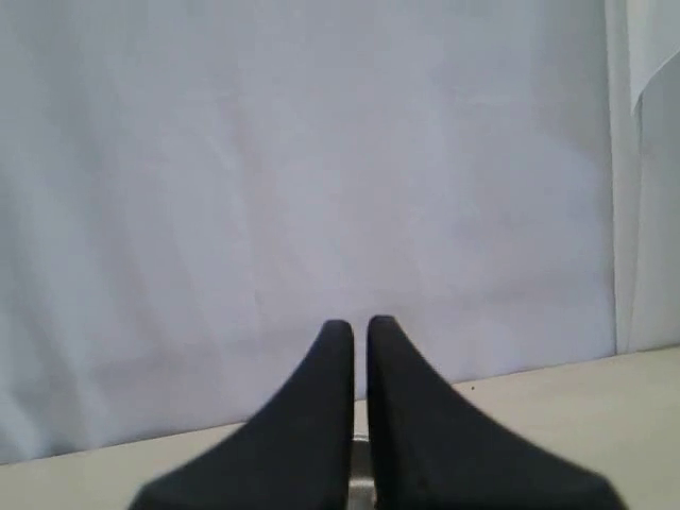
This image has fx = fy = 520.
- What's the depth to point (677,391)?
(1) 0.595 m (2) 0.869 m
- (1) 0.595 m
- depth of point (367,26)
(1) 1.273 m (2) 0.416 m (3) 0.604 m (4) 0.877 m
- (3) 0.604 m
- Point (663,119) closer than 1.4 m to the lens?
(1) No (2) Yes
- (2) Yes
